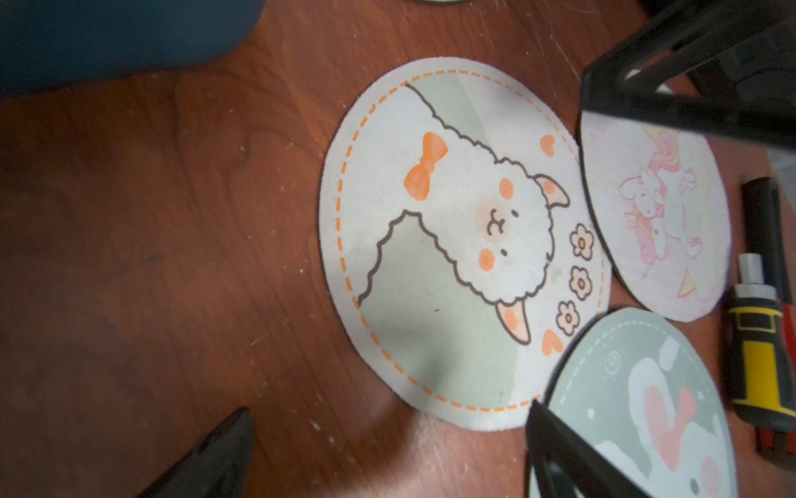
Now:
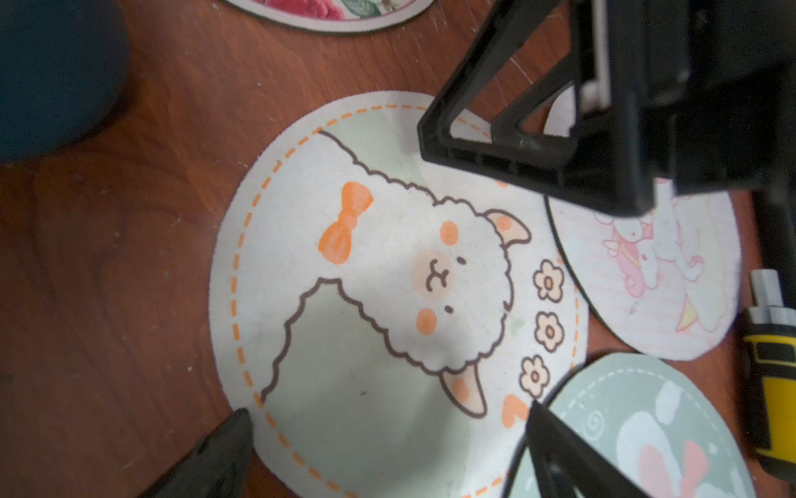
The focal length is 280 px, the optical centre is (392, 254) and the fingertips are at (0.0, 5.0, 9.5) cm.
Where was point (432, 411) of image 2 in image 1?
[489, 334]
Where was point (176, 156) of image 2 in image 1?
[288, 88]
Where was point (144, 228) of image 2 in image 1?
[264, 147]
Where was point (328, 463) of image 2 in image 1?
[409, 362]
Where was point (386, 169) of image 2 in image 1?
[458, 126]
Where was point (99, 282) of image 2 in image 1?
[229, 187]
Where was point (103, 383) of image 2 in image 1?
[235, 272]
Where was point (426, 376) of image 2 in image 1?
[485, 304]
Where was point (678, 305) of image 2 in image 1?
[680, 276]
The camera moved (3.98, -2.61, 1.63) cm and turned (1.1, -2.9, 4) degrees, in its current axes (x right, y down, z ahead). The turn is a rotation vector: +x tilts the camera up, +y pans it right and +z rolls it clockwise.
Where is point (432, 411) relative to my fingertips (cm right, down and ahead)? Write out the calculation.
In image 1: (489, 334)
Lens distortion: small
Without the rotation = (489, 334) rotated by (-1.1, 2.9, -4) degrees = (511, 334)
Parallax in x = 511 − 432 = 79 px
Pixels from centre = 511 − 392 = 119 px
Depth = (focal length × move right − pixels from centre × move ahead) / parallax = (280 × 3.98 − 119 × 1.63) / 79 = (1114.4 − 193.97) / 79 = 920.43 / 79 = 11.7 cm
Right of the camera ≈ 1.7 cm
Down from the camera ≈ 6.2 cm
Offset = (right, down, depth) − fingertips = (1.7, 6.2, 11.7) − (0.0, 5.0, 9.5) = (1.7, 1.2, 2.2) cm
Would closing now pinch that exact spot? no
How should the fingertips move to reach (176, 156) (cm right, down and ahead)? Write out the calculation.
In image 1: (288, 88)
Lens distortion: small
Without the rotation = (288, 88) rotated by (-1.1, 2.9, -4) degrees = (294, 105)
Parallax in x = 294 − 176 = 118 px
Pixels from centre = 294 − 392 = -98 px
Depth = (focal length × move right − pixels from centre × move ahead) / parallax = (280 × 3.98 − (-98) × 1.63) / 118 = (1114.4 − (-159.74)) / 118 = 1274.14 / 118 = 10.8 cm
Right of the camera ≈ -8.3 cm
Down from the camera ≈ -3.6 cm
Offset = (right, down, depth) − fingertips = (-8.3, -3.6, 10.8) − (0.0, 5.0, 9.5) = (-8.3, -8.6, 1.3) cm
Would closing now pinch that exact spot? no
